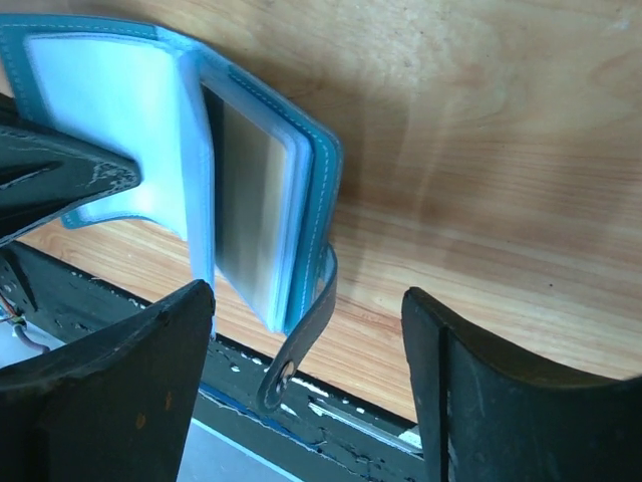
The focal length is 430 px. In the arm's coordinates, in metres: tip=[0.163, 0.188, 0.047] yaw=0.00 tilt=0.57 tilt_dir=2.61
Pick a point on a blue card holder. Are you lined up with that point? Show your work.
Blue card holder: at (118, 80)
Spot straight below the gripper: (327, 265)
Gap right in the picture ≈ -0.099 m
Gap up in the picture ≈ 0.055 m
Picture right, in the arm's axes = (cos(yaw), sin(yaw)) = (cos(0.00), sin(0.00)) = (1.000, 0.000)
Picture up, in the arm's axes = (-sin(yaw), cos(yaw)) = (0.000, 1.000)
Move = gap right * picture right + gap up * picture up = -0.099 * (1.000, 0.000) + 0.055 * (0.000, 1.000) = (-0.099, 0.055) m
New position = tip + move = (0.163, 0.188) + (-0.099, 0.055) = (0.064, 0.243) m
Length of the move = sqrt((-0.099)^2 + 0.055^2) = 0.113 m
Lined up (within 0.02 m)? 0.113 >= 0.02, so no
